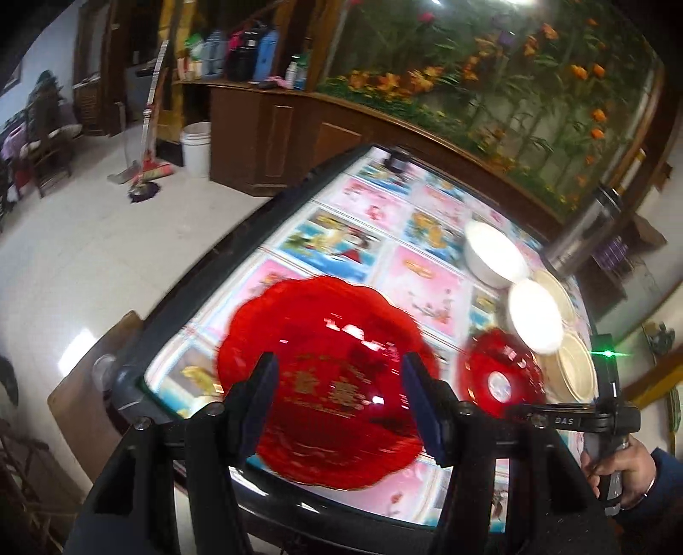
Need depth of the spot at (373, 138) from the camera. The image puts the spot at (373, 138) at a depth of 123.7 centimeters.
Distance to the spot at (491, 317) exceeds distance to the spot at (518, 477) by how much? Relative to the spot at (518, 477), the spot at (491, 317) is further back by 31.9 centimeters.
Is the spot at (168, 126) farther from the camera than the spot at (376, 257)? yes
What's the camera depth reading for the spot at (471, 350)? The spot at (471, 350) is at a depth of 30.7 centimeters.
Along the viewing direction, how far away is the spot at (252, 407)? The distance from the camera to the spot at (252, 407) comes out to 8.0 centimeters.
